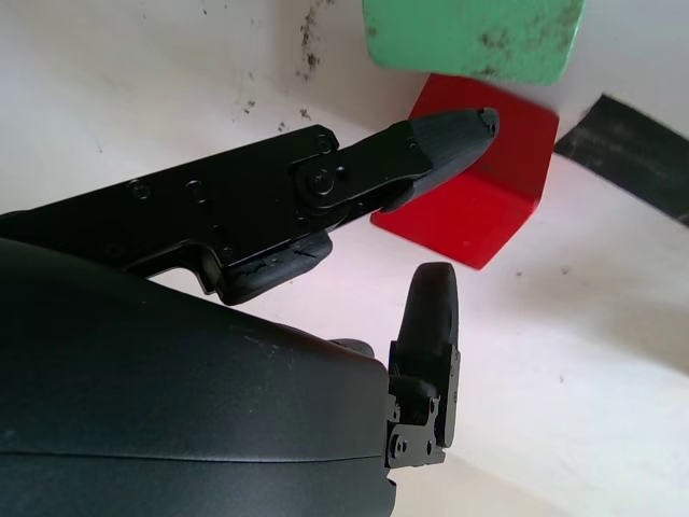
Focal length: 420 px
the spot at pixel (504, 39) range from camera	9.3 cm
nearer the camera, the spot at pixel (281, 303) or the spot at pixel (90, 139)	the spot at pixel (90, 139)
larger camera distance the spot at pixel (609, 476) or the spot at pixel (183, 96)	the spot at pixel (609, 476)
